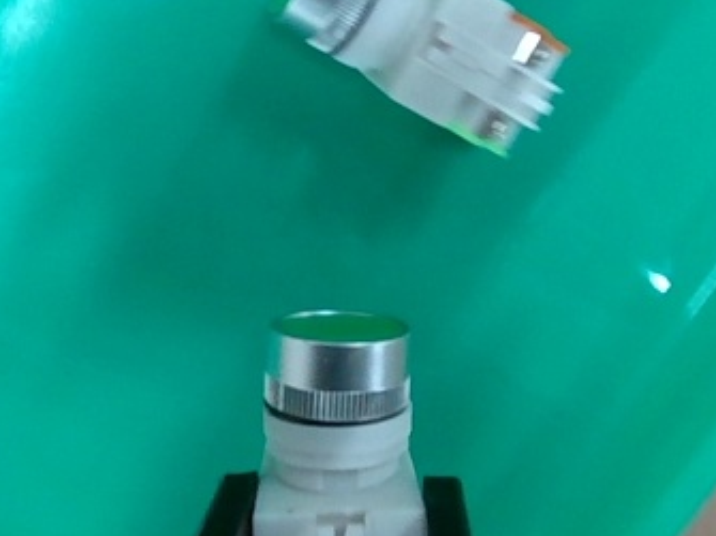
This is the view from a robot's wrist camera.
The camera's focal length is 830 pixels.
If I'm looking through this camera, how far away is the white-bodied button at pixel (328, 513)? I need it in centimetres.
14.0 centimetres
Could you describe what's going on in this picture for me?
Two switch-like parts with white plastic bodies and silver metal collars are seen against a shiny green surface. One is upright at the bottom of the view between two dark gripper fingers, and the other lies tilted near the top, partly out of frame.
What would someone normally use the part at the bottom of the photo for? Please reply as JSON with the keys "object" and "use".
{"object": "push button switch", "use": "pressed by hand to control an electrical circuit or machine"}
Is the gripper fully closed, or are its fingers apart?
Apart, with a part between them.
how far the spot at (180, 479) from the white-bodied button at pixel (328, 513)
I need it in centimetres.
11.4 centimetres
